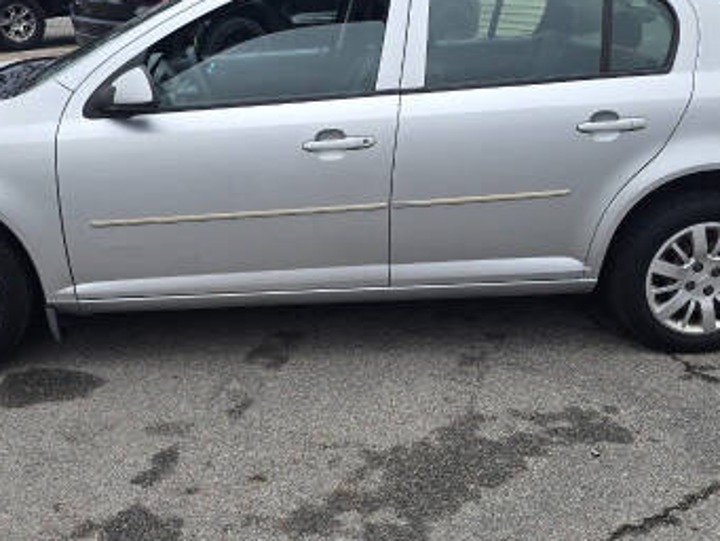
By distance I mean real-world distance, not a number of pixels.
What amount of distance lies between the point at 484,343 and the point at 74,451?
176 centimetres

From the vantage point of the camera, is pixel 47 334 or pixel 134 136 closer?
pixel 134 136

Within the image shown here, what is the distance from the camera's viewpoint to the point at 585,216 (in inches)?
150

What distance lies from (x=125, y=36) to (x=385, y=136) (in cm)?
108

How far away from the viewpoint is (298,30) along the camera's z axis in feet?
12.1

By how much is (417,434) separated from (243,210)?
1034mm

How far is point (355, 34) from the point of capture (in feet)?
12.2

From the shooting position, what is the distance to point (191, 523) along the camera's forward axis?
9.35 ft

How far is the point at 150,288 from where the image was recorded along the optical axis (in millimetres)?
3687

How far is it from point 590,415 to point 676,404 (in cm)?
35

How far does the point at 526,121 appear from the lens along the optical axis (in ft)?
12.0

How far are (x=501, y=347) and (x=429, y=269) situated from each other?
55 centimetres

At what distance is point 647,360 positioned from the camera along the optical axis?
13.1ft

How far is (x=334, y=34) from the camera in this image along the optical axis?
371 cm

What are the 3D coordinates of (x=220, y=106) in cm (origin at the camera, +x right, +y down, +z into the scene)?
(-52, -61, 358)

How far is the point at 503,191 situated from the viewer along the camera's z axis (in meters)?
3.72

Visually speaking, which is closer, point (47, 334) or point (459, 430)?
point (459, 430)

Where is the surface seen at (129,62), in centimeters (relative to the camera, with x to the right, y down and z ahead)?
(-86, -78, 359)

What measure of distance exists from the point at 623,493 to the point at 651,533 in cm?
21

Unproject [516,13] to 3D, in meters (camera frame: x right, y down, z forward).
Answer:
(0.61, -1.00, 3.78)
